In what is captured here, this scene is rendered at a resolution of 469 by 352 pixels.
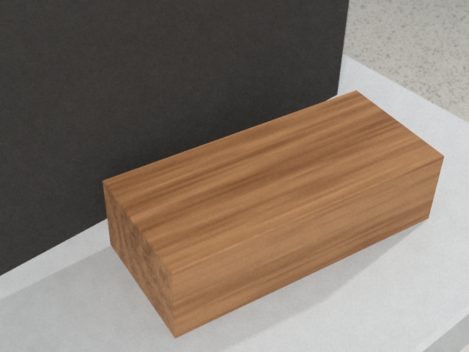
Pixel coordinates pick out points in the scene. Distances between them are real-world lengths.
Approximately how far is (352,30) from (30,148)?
1921 mm

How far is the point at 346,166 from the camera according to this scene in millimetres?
286

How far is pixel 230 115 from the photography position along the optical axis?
33.5cm

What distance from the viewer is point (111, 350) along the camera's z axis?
0.853 ft

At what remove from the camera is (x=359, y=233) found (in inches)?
11.48

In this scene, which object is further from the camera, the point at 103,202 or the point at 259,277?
the point at 103,202

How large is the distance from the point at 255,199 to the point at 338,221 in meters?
0.034

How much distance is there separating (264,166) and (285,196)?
0.062 feet

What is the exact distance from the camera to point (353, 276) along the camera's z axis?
289mm

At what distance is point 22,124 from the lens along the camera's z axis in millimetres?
257

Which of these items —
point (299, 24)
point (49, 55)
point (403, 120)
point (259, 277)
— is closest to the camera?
point (49, 55)

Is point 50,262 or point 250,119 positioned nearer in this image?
point 50,262

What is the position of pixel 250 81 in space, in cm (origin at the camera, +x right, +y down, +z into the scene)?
(0.7, -4.3, 33.3)

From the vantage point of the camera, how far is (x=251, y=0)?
306 millimetres

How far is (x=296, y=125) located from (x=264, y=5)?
0.053 metres

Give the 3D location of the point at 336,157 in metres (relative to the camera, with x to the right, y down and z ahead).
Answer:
(0.040, -0.007, 0.291)

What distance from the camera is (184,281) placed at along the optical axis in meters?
0.248

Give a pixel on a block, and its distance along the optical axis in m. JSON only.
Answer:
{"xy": [267, 207], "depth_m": 0.267}
